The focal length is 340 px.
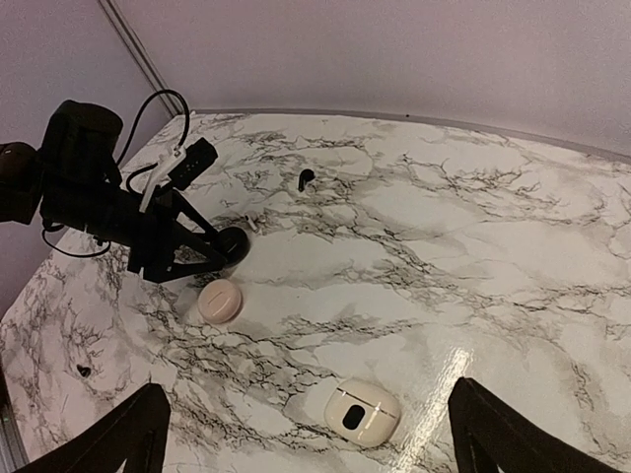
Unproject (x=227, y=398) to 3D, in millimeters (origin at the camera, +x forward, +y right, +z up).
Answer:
(281, -73, -151)

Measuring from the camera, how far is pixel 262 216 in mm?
425

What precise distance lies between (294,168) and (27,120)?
2.120 feet

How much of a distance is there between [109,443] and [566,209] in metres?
0.39

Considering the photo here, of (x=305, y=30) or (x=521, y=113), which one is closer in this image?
(x=521, y=113)

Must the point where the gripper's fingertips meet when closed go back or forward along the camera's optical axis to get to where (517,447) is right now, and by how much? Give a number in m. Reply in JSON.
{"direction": "back", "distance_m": 0.036}

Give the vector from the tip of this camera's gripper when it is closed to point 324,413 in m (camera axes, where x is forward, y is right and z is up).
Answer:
(0.153, 0.014, -0.092)

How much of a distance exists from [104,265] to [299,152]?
1.206ft

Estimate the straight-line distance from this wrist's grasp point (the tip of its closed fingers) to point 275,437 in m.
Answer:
0.19

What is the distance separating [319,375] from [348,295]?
80mm

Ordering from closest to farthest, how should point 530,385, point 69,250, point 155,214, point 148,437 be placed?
1. point 148,437
2. point 530,385
3. point 155,214
4. point 69,250

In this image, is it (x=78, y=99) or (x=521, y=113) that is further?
(x=78, y=99)

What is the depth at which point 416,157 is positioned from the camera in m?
0.40

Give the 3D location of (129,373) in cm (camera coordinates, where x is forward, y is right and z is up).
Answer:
(33.6, -20.6, -16.3)

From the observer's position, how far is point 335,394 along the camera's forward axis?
235 mm

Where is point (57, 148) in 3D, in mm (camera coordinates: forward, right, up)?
(238, -220, 76)

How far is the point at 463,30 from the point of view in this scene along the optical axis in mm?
324

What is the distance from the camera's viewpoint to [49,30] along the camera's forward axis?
1.734ft

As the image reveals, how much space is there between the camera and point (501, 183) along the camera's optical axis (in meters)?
0.33

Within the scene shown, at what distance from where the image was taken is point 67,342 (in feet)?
1.34

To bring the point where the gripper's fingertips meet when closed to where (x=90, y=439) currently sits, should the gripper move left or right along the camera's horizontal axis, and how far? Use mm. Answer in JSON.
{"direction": "left", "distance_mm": 53}

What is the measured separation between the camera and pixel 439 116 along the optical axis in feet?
1.46

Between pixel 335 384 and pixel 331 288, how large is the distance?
0.10 metres

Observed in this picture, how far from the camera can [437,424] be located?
21.1cm

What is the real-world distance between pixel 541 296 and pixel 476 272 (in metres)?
0.06

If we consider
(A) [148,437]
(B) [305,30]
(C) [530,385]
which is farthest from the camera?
(B) [305,30]
